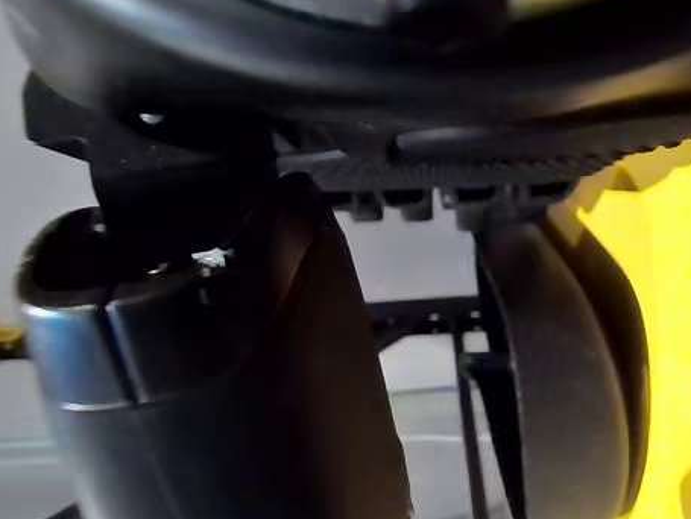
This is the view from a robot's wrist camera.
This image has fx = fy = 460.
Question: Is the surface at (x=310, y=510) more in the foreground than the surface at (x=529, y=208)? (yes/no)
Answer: yes

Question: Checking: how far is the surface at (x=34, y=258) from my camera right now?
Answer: 6.7 centimeters

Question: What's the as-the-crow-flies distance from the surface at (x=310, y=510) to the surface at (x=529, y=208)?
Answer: 10.8 centimeters

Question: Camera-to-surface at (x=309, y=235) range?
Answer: 6.9 centimeters

